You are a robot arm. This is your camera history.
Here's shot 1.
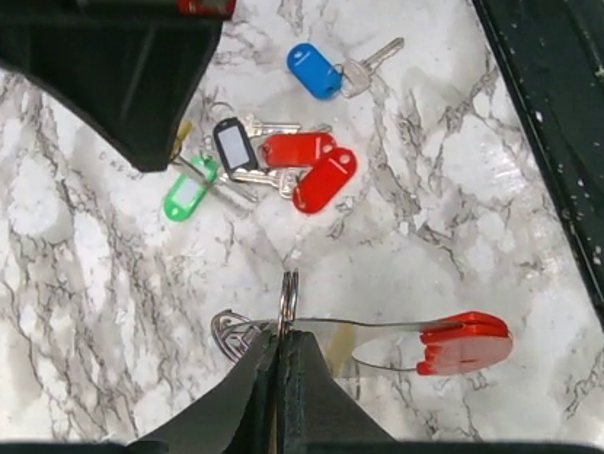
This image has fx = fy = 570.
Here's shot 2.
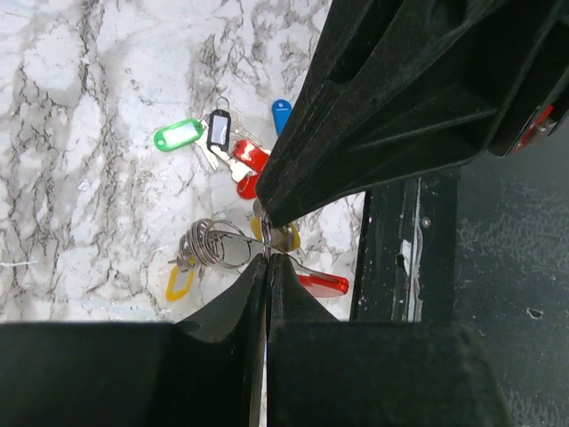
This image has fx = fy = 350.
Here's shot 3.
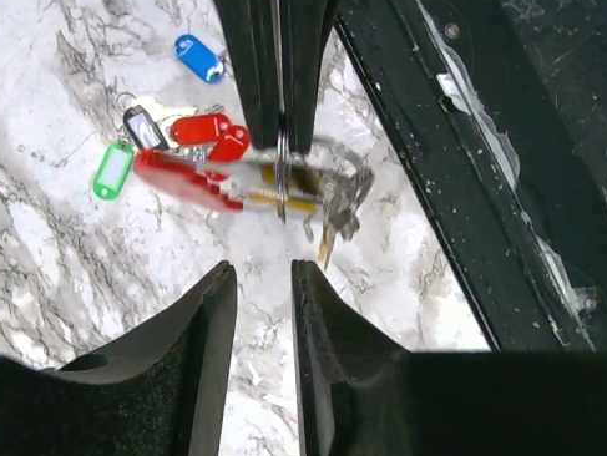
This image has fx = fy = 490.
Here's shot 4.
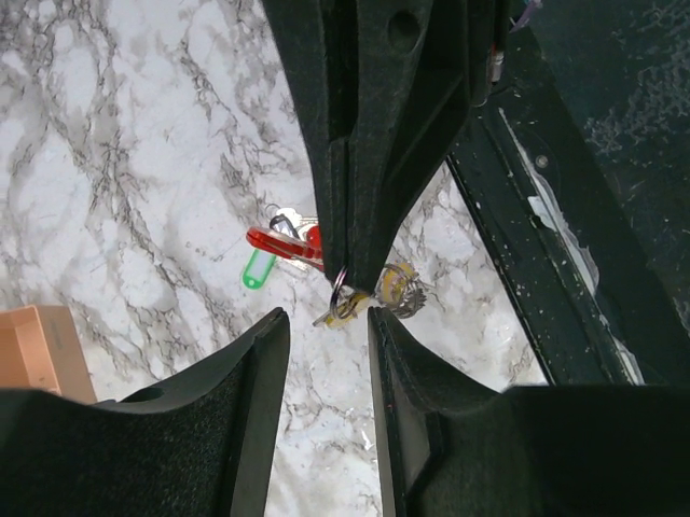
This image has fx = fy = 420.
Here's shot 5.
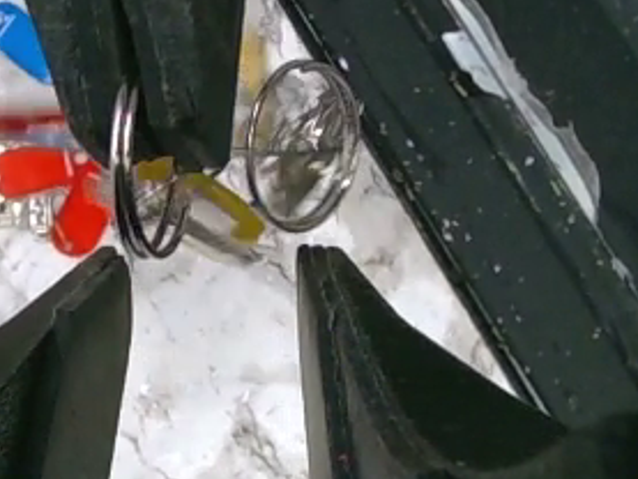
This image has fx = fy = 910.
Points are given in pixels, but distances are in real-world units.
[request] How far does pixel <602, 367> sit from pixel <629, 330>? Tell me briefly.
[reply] About 21 millimeters apart.
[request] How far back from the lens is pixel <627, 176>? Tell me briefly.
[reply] I'd estimate 423 millimeters.
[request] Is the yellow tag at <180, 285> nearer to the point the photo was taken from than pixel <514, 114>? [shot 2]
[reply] no
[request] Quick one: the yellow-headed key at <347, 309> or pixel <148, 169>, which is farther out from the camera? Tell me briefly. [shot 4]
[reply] It would be pixel <148, 169>.
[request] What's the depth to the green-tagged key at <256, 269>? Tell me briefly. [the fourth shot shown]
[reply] Looks like 418 millimeters.
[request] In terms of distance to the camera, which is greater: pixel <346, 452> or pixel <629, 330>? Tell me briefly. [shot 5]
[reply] I'd go with pixel <629, 330>.
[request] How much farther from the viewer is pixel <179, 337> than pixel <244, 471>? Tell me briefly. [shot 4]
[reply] By about 337 millimeters.
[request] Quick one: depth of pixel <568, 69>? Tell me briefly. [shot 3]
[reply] I'd say 393 millimeters.
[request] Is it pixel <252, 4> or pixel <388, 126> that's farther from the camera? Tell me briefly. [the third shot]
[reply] Probably pixel <388, 126>.
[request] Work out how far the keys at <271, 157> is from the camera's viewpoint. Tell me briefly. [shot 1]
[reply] Its depth is about 372 millimeters.
